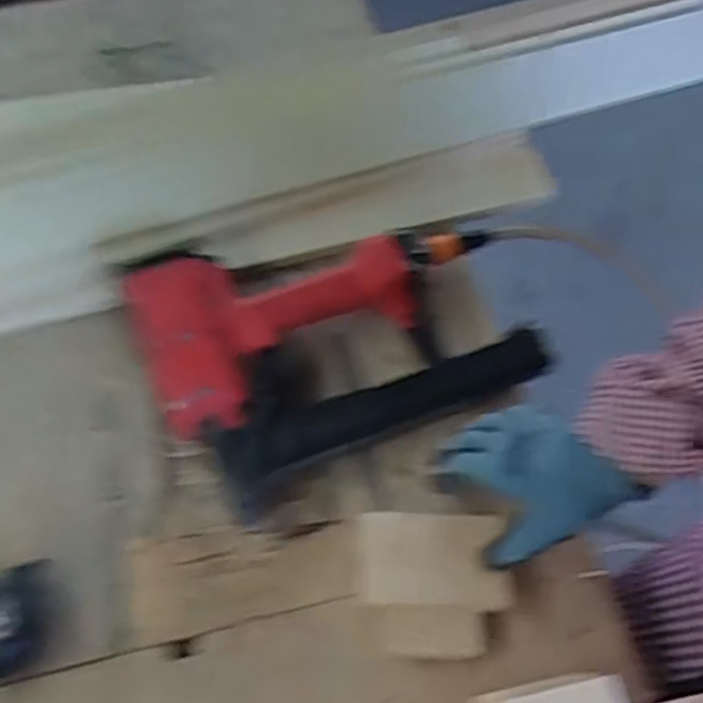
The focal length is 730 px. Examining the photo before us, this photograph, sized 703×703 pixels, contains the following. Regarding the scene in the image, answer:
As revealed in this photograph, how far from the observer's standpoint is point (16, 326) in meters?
0.657

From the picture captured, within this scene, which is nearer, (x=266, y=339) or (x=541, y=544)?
(x=541, y=544)

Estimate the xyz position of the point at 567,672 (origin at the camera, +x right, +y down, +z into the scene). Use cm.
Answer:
(15.2, 22.6, 51.6)

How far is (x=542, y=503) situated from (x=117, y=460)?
0.341m

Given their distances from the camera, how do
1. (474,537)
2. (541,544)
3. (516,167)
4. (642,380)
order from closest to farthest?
(642,380), (541,544), (474,537), (516,167)

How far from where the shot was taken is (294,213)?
2.348ft

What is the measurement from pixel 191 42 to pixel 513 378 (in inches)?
22.29

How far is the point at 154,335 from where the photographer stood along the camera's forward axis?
580mm

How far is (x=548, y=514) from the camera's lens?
493 millimetres

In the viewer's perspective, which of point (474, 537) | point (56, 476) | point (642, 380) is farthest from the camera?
point (56, 476)

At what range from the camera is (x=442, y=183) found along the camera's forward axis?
2.344 ft

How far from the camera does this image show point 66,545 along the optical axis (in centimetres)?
58.0

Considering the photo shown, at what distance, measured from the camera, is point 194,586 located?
1.836ft

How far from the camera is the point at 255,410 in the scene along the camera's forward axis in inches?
23.18

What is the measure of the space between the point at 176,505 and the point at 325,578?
136 millimetres

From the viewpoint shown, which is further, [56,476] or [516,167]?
[516,167]

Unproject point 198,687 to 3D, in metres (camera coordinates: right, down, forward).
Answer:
(-0.109, 0.239, 0.522)

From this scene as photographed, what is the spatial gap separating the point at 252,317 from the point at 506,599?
0.980ft

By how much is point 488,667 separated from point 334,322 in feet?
1.000

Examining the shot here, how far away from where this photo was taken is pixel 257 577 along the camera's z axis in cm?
56.3

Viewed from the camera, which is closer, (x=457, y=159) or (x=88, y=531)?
(x=88, y=531)

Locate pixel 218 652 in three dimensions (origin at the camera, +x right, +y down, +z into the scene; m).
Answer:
(-0.096, 0.219, 0.533)

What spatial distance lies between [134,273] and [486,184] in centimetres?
34.0
